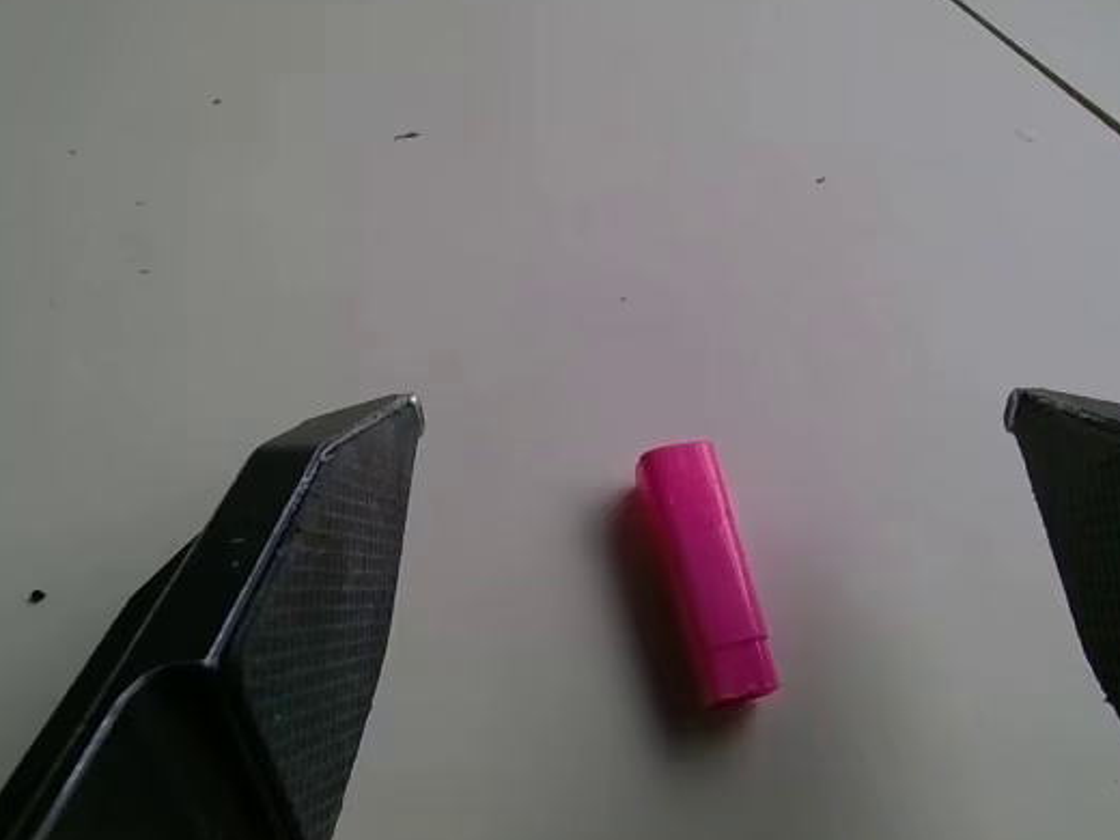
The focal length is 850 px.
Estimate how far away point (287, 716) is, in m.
0.063
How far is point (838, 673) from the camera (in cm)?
11.3
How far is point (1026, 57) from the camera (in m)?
0.212
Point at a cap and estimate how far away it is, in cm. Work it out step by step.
Pixel: (707, 602)
Edge pixels: (668, 443), (741, 702)
Apparent size = sqrt((741 - 668)**2 + (702 - 443)**2) = 269 px
Real size ~ 3.6 cm
Distance = focal length * real size / apparent size = 850 * 3.6 / 269 = 11.4 cm
